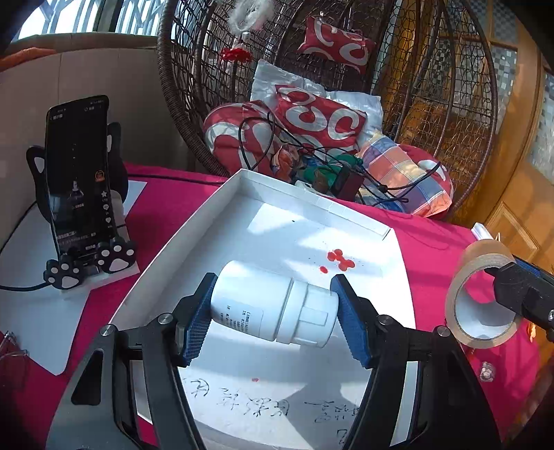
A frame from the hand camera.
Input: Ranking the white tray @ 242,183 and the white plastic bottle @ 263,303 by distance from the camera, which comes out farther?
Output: The white tray
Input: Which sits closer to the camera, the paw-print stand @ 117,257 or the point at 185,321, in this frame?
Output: The point at 185,321
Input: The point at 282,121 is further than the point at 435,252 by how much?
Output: Approx. 29.2 centimeters
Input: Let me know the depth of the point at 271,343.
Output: Approx. 16.8 centimeters
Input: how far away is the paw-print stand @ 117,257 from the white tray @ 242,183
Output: Approx. 20.2 centimeters
